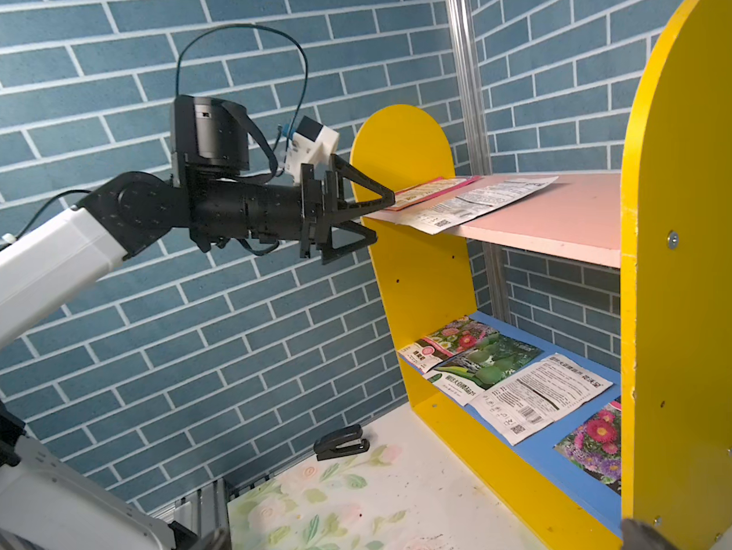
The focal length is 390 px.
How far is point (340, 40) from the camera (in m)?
0.689
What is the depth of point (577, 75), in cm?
62.6
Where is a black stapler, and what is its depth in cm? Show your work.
Position in the image: (331, 446)
Endpoints: (314, 452), (362, 437)
Apparent size = sqrt((362 - 314)^2 + (452 - 437)^2) = 50 px
Real size: about 9.7 cm
Distance = focal length * real size / apparent size = 390 * 9.7 / 50 = 75.7 cm
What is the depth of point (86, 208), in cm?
34.0
